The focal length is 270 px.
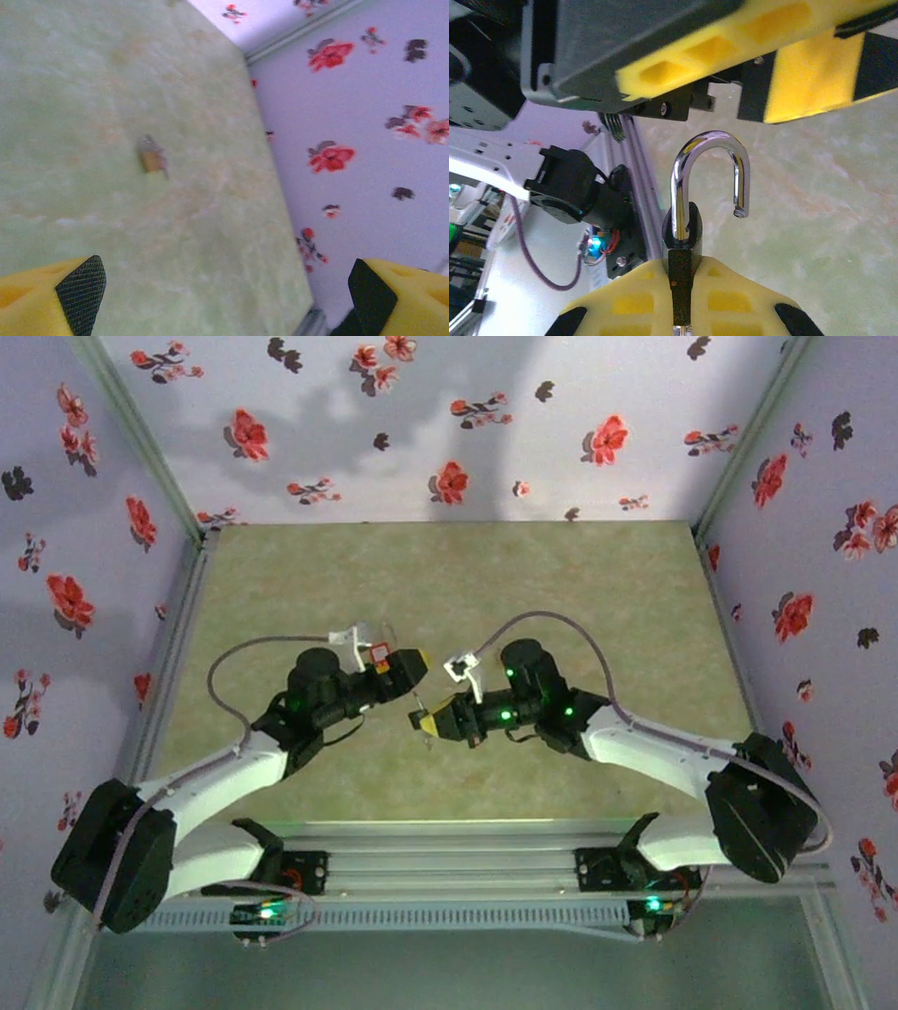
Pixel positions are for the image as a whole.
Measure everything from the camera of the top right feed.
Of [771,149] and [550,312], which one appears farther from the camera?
[550,312]

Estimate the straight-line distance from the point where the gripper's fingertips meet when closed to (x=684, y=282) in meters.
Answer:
0.014

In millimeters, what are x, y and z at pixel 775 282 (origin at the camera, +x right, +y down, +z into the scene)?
(88, 101, 241)

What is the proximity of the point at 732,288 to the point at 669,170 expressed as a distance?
350mm

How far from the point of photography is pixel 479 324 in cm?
61.7

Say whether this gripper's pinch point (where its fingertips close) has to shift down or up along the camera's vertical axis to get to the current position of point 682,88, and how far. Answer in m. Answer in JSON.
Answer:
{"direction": "up", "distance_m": 0.070}

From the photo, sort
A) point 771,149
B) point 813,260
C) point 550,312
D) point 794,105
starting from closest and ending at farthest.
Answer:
point 794,105
point 813,260
point 771,149
point 550,312

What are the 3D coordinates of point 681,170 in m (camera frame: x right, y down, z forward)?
(0.002, 0.001, 0.077)

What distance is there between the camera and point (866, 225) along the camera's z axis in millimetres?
215

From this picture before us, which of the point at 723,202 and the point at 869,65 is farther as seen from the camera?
the point at 723,202

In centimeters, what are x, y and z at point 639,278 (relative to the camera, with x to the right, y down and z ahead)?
(-1.0, 3.2, 7.8)

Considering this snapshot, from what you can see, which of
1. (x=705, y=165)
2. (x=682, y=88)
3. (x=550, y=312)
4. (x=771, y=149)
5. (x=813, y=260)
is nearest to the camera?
(x=682, y=88)

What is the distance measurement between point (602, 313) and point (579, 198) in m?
0.308

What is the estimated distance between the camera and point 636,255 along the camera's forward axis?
36.3cm

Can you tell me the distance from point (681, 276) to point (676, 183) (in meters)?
0.028

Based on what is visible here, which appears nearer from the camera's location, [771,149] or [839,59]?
[839,59]

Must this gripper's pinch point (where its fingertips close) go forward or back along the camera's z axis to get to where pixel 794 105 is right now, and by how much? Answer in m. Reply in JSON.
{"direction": "forward", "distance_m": 0.041}

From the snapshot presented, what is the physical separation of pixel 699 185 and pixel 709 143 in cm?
28.2

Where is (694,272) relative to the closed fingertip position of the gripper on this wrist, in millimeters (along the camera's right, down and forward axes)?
(4, -5, -11)

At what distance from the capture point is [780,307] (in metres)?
0.062

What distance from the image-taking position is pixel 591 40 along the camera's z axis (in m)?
0.044

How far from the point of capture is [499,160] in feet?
1.040

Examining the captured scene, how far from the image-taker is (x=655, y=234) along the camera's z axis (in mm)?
380

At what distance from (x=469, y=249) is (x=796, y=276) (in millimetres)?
3331

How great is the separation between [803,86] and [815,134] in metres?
0.176

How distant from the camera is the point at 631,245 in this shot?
0.379m

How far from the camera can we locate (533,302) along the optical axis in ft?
1.655
